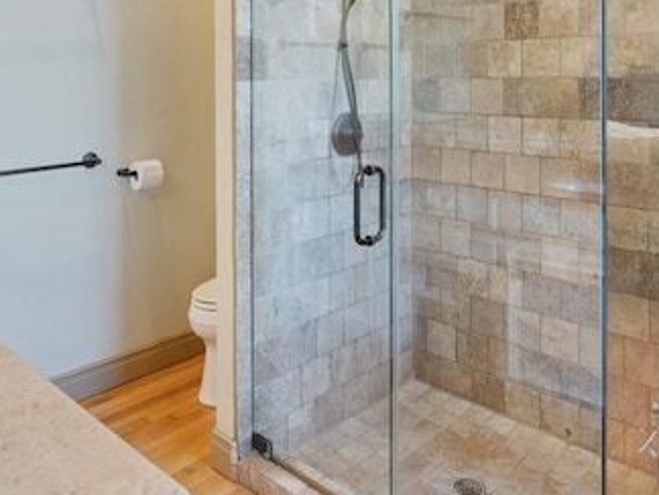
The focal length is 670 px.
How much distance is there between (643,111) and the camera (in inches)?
80.2

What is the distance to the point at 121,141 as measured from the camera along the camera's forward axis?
276cm

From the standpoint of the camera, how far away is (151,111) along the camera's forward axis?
2.84 metres

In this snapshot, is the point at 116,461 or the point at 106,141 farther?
the point at 106,141

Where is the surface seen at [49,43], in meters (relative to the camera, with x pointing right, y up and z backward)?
(-1.07, 0.78, -2.48)

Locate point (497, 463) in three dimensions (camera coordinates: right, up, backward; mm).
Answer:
(593, -755, -2464)

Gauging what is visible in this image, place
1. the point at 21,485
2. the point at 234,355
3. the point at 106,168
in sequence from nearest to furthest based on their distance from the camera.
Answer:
the point at 21,485, the point at 234,355, the point at 106,168

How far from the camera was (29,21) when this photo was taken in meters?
2.41

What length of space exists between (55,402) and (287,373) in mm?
1563

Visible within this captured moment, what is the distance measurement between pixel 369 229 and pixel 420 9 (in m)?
0.90

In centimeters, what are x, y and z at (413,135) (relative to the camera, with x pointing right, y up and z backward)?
(35, 47, -272)

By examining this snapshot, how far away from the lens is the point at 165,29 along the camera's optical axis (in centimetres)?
283

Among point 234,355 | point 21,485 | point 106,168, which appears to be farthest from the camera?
point 106,168

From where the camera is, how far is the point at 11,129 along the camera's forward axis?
2.42 metres

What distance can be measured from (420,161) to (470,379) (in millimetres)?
917

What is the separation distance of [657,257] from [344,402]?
124 centimetres

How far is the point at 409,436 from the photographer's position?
2.57m

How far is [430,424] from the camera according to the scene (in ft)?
8.80

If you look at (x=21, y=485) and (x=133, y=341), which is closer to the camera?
(x=21, y=485)

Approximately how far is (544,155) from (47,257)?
6.38 feet

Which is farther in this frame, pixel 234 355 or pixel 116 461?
pixel 234 355

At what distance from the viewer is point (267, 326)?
2.38 metres

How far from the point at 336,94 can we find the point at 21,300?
1437 mm
